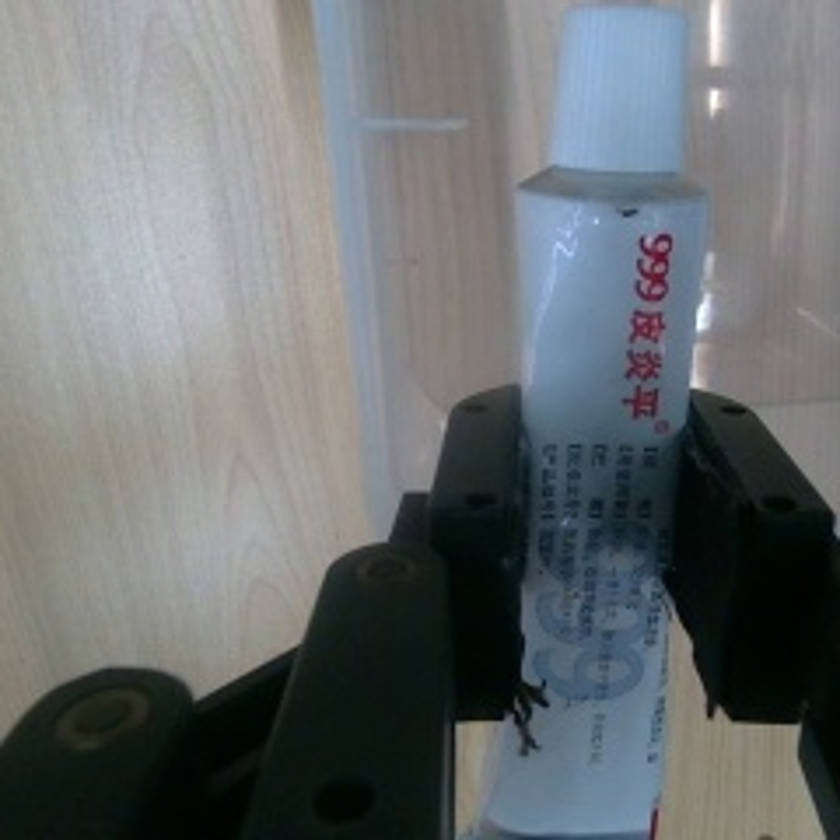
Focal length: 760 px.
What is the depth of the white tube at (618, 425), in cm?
9.2
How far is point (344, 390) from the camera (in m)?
0.242
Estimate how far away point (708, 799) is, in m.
0.327
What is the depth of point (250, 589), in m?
0.262
